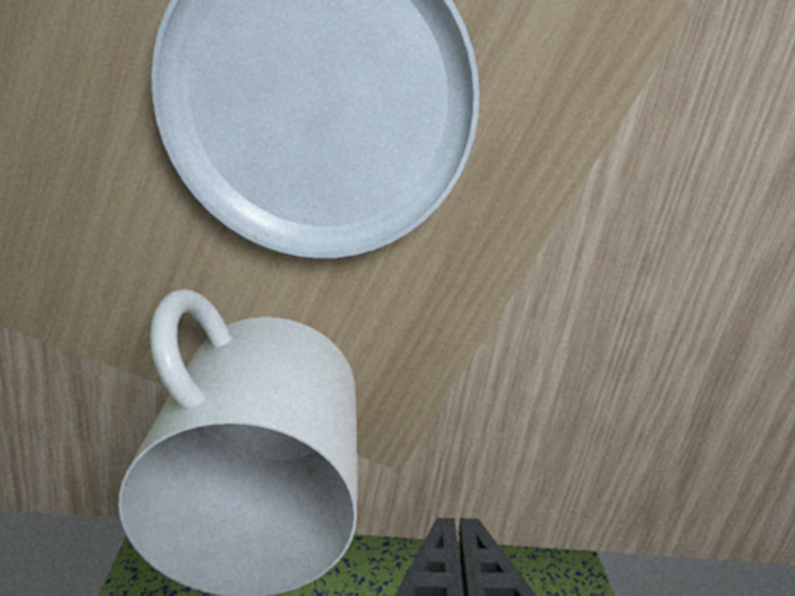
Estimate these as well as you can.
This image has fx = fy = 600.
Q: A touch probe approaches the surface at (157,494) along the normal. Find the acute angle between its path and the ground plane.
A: 1 degree
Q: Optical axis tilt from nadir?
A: 25 degrees
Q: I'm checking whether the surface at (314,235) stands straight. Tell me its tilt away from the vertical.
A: 58 degrees
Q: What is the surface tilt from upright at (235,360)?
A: 2 degrees
